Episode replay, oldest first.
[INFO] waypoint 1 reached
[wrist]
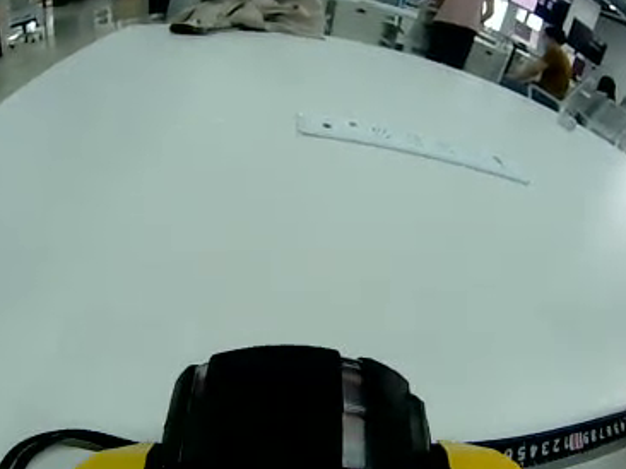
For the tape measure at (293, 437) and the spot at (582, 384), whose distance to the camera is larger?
The spot at (582, 384).
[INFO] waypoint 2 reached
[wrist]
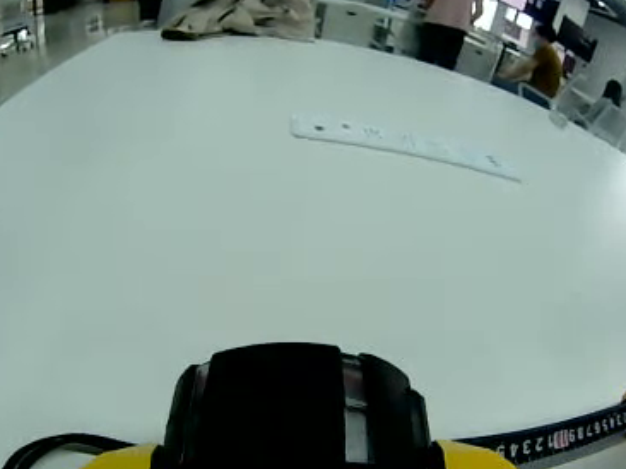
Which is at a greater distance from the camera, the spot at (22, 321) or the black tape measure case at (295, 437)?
The spot at (22, 321).
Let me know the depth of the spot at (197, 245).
22.8 centimeters.
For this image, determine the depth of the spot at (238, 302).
20.1 centimeters.
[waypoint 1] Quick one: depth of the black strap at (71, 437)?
11.8 centimeters.
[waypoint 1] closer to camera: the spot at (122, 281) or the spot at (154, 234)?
The spot at (122, 281).
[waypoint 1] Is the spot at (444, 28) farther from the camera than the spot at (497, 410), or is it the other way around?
The spot at (444, 28).
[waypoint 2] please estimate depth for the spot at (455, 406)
17.2 centimeters.
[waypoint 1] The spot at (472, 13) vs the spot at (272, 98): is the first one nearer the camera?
Nope.
